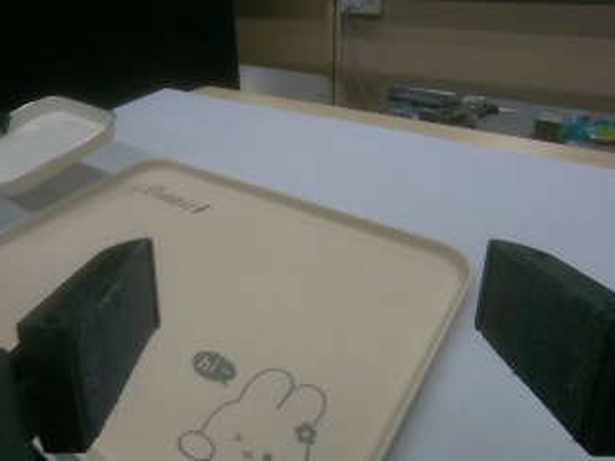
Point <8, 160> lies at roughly 43.2 cm from the camera.
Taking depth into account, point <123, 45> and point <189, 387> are 73.3 cm apart.
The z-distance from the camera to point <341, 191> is 44.0 cm.
